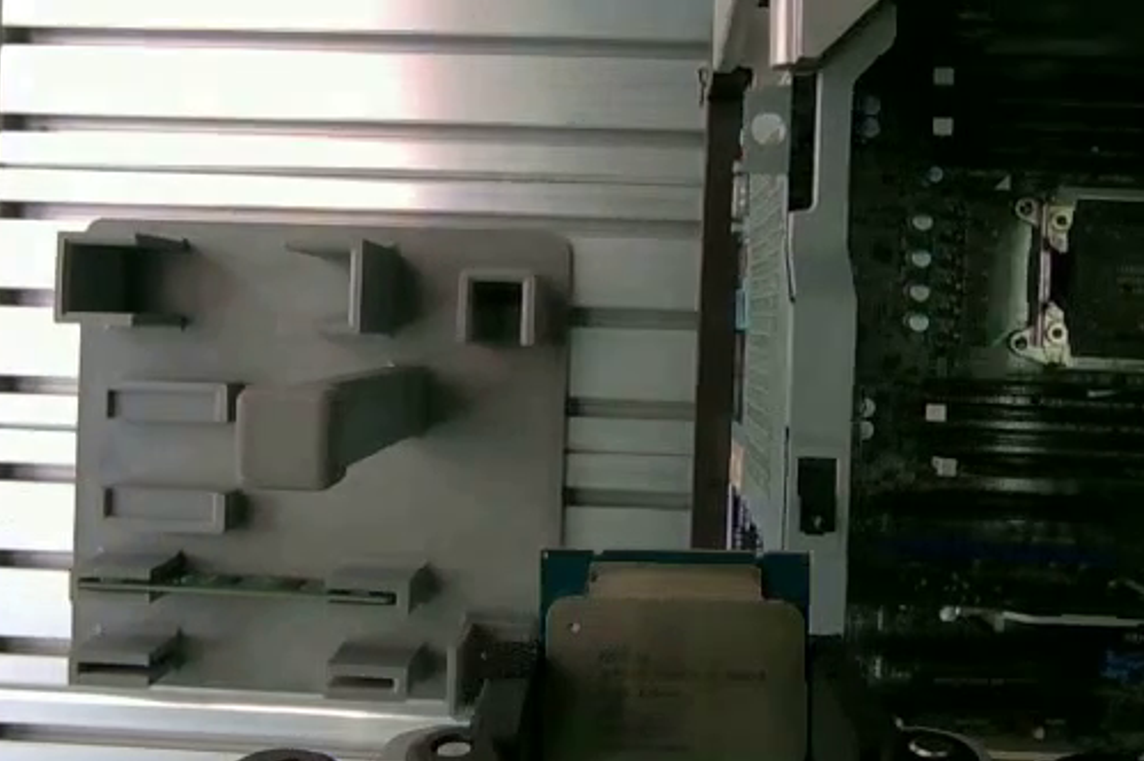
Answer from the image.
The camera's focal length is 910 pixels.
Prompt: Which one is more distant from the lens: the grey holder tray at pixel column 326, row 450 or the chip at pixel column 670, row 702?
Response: the grey holder tray

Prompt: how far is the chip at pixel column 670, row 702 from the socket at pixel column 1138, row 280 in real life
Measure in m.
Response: 0.316 meters

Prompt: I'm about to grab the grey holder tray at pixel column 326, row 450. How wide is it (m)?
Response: 0.217 meters

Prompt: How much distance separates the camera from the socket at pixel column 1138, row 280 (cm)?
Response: 37.3 centimeters

